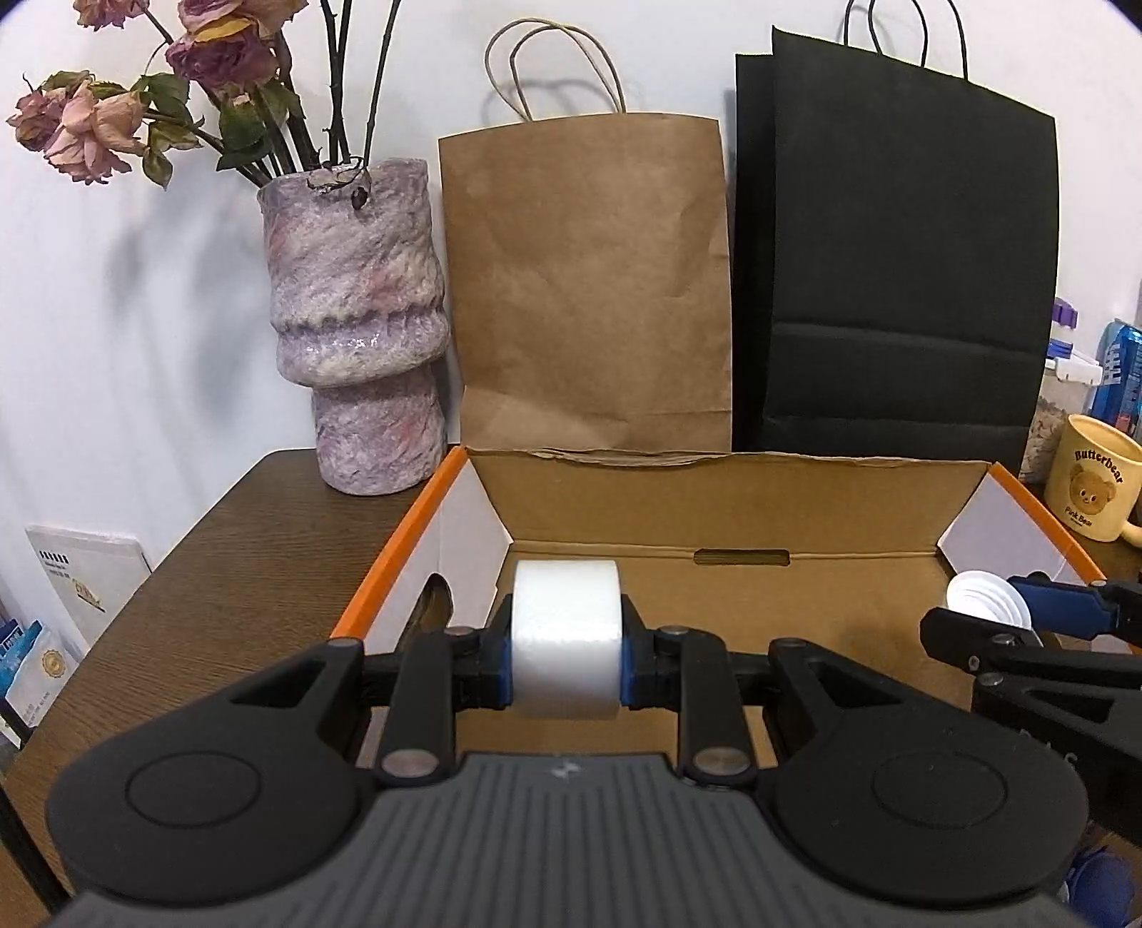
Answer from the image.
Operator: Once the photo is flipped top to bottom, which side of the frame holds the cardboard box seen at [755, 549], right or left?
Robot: right
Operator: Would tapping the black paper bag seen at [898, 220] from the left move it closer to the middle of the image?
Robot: no
